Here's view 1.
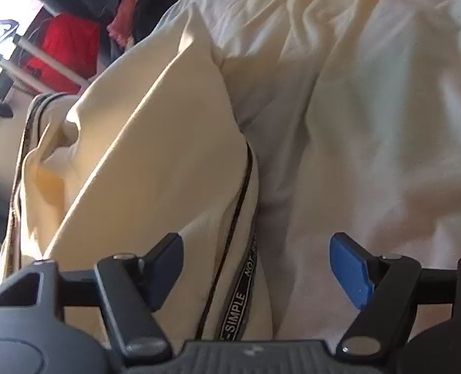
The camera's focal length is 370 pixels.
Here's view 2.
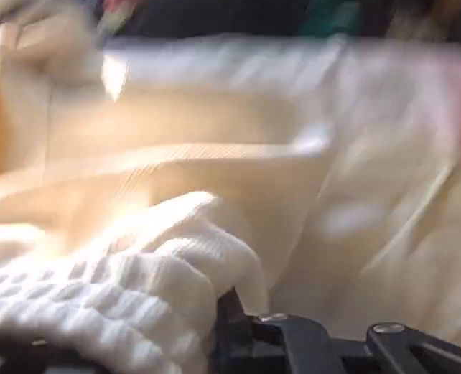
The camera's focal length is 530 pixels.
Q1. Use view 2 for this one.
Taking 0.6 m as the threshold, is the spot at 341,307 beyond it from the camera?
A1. no

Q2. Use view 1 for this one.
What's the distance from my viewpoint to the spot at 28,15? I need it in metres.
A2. Close to 1.469 m.

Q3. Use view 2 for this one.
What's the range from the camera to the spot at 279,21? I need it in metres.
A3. The camera is 1.216 m from the spot at 279,21.

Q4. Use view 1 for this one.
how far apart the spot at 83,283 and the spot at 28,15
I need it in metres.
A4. approx 1.885 m

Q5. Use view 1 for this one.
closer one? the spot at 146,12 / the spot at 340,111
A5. The spot at 340,111 is nearer.

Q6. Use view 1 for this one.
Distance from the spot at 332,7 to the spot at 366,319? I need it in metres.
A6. I'd say 0.320 m.

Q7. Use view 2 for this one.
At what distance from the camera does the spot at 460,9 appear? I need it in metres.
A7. 1.527 m.

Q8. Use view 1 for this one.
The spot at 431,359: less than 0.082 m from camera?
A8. yes

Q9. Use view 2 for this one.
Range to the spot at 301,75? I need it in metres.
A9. Around 0.658 m.

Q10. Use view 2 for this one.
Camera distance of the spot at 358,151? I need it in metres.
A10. Estimated at 0.510 m.

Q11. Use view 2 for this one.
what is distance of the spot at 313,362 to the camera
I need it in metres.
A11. Looks like 0.083 m.

